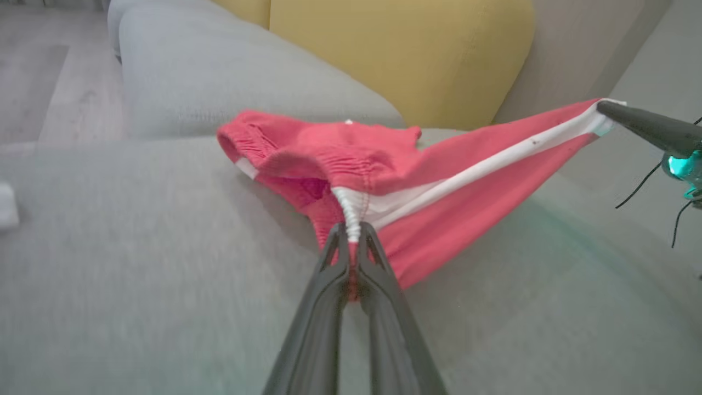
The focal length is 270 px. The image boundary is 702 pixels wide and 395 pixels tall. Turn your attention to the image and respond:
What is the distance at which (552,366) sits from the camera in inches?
6.13

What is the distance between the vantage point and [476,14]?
57.9cm

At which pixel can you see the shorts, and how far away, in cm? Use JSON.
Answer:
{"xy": [439, 219], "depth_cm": 14.8}

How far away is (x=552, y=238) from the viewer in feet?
0.903

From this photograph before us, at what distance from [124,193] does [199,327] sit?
0.116 m

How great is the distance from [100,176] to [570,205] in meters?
0.529

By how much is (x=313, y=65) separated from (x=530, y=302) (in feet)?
2.491

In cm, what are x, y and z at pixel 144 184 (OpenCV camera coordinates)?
(-14.5, -1.8, 18.5)

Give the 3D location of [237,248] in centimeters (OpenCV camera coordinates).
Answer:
(-6.7, 2.3, 15.8)

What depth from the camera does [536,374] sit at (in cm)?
14.9

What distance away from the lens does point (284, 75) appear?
1.885 ft

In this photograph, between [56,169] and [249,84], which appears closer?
[56,169]

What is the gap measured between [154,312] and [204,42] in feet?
2.367

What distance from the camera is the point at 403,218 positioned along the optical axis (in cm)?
13.5

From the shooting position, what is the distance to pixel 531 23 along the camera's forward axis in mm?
657

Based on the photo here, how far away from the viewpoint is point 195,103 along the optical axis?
16.22 inches

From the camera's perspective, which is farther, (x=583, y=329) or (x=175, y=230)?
(x=583, y=329)

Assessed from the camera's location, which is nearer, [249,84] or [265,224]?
[265,224]
